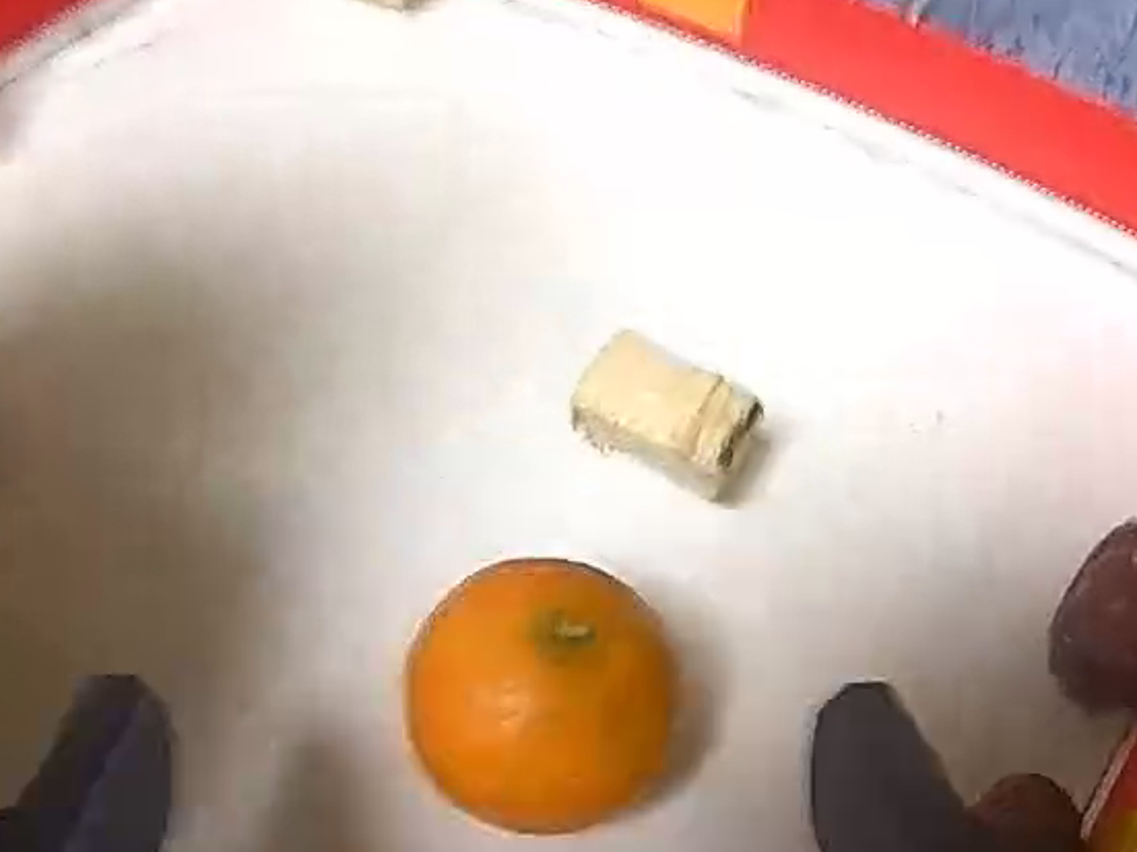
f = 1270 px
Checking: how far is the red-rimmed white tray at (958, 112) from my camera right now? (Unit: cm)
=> It's roughly 21.7 centimeters from the lens.
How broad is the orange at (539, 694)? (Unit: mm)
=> Somewhere near 32 millimeters.
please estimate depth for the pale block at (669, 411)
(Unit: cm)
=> I'd estimate 16.9 centimeters.
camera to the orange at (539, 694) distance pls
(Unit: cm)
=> It's 13.6 centimeters away.
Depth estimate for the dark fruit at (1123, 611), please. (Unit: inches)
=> Maybe 5.9 inches.
